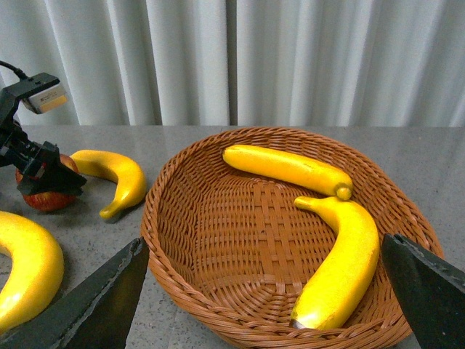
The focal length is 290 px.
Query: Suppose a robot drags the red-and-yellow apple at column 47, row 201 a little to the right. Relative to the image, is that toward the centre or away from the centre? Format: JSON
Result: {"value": "toward the centre"}
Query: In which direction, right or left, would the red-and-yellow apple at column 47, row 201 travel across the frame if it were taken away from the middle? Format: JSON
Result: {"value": "left"}
